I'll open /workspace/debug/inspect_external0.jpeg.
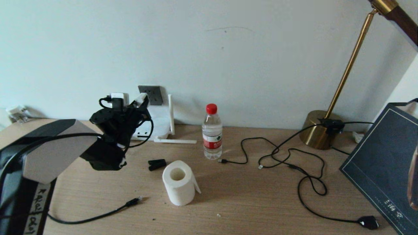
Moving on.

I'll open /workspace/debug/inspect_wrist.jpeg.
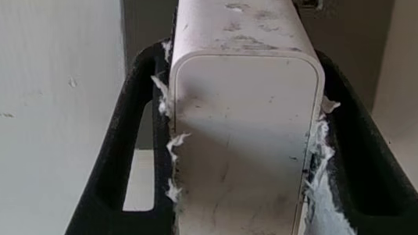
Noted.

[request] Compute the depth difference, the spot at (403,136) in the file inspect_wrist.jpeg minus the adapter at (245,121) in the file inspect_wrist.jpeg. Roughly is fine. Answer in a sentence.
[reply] Seen from the camera, the spot at (403,136) in the file inspect_wrist.jpeg lies further off than the adapter at (245,121) in the file inspect_wrist.jpeg by about 10 centimeters.
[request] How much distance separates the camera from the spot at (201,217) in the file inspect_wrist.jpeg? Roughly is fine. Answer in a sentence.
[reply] Looking through the camera, the spot at (201,217) in the file inspect_wrist.jpeg is about 11 centimeters away.
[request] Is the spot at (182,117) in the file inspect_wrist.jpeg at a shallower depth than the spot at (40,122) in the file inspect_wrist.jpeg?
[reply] Yes.
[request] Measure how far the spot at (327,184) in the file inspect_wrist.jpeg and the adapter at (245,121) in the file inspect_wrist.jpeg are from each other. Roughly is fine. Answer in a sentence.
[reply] The spot at (327,184) in the file inspect_wrist.jpeg and the adapter at (245,121) in the file inspect_wrist.jpeg are 2 centimeters apart.
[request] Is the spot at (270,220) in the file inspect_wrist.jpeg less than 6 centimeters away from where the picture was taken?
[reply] No.
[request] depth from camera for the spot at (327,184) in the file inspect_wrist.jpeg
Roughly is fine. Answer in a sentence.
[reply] Looking through the camera, the spot at (327,184) in the file inspect_wrist.jpeg is about 9 centimeters away.
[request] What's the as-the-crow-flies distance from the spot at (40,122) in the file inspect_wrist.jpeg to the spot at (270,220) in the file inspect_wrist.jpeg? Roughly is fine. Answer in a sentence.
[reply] From the spot at (40,122) in the file inspect_wrist.jpeg to the spot at (270,220) in the file inspect_wrist.jpeg it is 11 centimeters.
